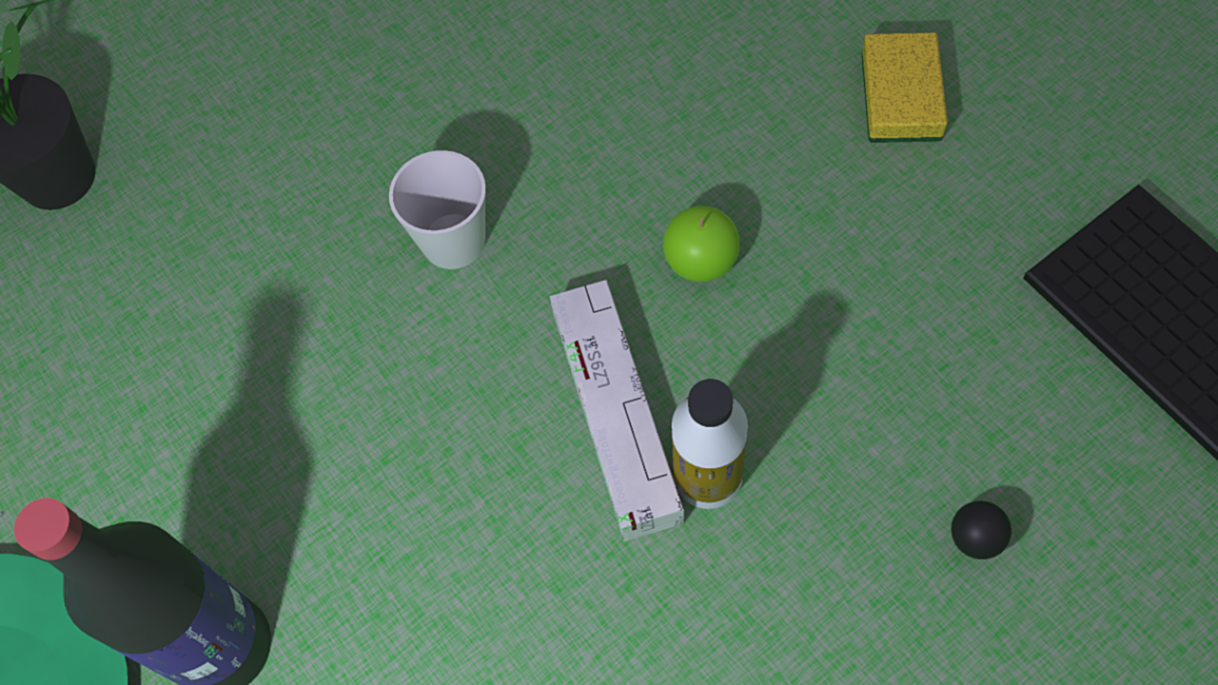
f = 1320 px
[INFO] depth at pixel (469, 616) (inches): 38.8
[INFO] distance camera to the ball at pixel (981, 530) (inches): 37.4
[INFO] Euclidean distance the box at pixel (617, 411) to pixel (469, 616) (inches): 7.4
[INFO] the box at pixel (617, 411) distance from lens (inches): 39.8
